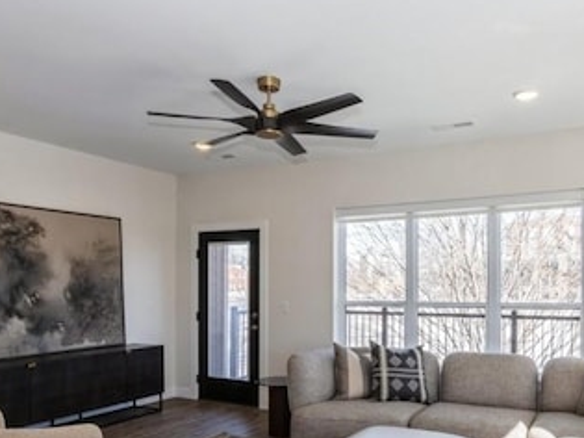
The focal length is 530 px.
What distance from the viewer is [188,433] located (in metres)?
4.76

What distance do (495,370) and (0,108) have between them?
4.35 meters

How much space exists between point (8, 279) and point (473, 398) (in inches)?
163

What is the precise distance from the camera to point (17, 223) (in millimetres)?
4976

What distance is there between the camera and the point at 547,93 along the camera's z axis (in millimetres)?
3643

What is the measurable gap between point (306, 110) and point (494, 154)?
94.4 inches

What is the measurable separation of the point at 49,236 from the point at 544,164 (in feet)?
15.0

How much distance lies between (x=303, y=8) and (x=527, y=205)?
289 centimetres

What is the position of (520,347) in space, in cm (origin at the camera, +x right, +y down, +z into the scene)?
(206, 116, 448)

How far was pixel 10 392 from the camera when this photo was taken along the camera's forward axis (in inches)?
169

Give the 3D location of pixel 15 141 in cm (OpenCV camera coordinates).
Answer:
(-247, -66, 511)

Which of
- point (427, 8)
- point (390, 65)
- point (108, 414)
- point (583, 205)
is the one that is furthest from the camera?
point (108, 414)

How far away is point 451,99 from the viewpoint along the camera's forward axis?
3.81m

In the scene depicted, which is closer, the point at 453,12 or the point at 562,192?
the point at 453,12

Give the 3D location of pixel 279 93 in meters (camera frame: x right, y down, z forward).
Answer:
(-0.07, -0.84, 3.78)

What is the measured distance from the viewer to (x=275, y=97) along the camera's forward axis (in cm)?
384

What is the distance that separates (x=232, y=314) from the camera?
20.2ft

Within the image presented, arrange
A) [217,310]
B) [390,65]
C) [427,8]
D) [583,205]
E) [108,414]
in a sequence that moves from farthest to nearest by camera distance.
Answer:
[217,310]
[108,414]
[583,205]
[390,65]
[427,8]

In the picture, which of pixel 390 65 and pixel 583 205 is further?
pixel 583 205

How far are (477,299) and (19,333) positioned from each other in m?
4.16

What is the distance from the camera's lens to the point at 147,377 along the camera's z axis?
18.0ft

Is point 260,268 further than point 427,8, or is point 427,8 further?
point 260,268

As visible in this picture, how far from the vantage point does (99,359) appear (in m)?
5.05
